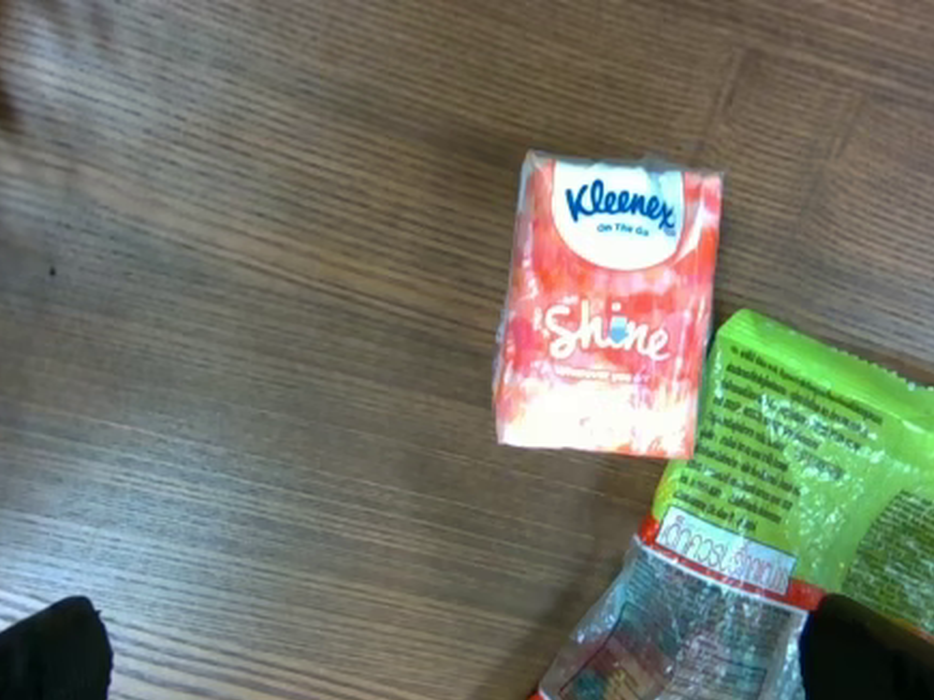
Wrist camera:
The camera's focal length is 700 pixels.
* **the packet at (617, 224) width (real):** 5.1cm
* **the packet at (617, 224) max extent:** 7.3cm
